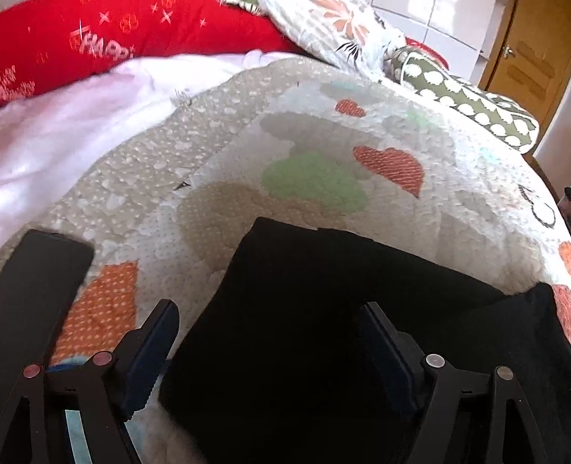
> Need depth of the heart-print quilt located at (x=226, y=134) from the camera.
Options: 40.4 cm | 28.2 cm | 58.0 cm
28.2 cm
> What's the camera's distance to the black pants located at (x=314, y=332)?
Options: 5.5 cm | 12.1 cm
12.1 cm
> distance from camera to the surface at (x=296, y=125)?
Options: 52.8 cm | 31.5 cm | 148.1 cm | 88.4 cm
31.5 cm
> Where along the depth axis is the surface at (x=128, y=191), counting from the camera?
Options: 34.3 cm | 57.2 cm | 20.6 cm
20.6 cm
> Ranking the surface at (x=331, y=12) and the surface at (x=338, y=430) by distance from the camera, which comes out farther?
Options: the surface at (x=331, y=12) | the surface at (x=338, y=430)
the surface at (x=331, y=12)
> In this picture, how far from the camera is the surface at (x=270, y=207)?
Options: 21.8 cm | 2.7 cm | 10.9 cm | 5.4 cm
21.8 cm
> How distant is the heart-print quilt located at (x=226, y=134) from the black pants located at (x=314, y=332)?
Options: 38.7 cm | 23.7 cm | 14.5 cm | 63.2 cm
23.7 cm
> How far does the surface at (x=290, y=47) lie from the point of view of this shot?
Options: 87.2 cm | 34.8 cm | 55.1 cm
55.1 cm
